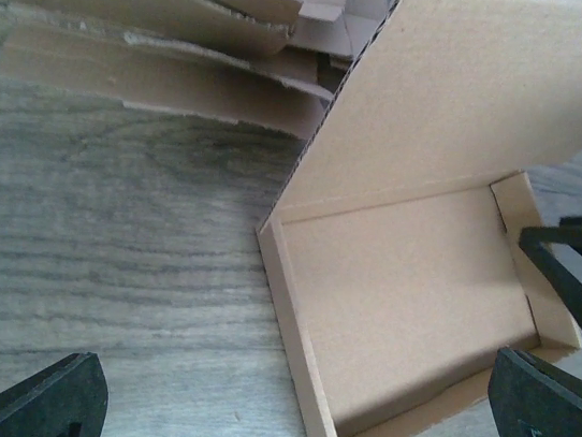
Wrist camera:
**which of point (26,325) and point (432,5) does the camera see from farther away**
Of point (26,325) and point (432,5), the one farther from the camera is point (26,325).

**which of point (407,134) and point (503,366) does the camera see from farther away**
Of point (407,134) and point (503,366), the one farther from the camera is point (407,134).

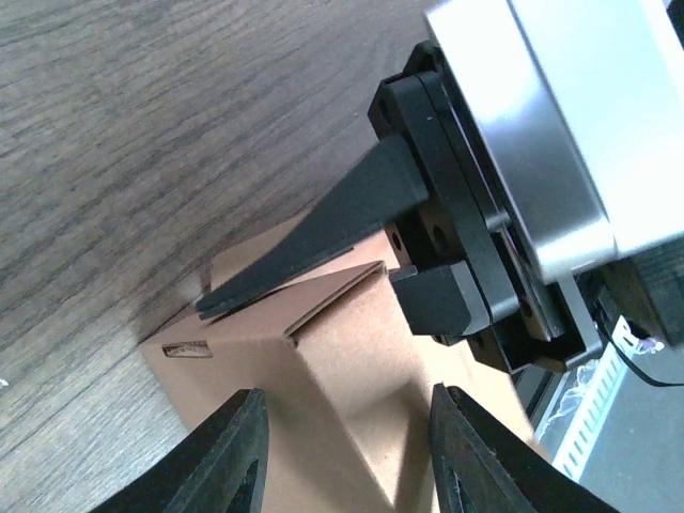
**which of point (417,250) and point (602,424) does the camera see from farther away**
Of point (417,250) and point (602,424), the one farther from the camera is point (602,424).

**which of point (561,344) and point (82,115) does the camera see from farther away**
Of point (561,344) and point (82,115), the one farther from the camera is point (82,115).

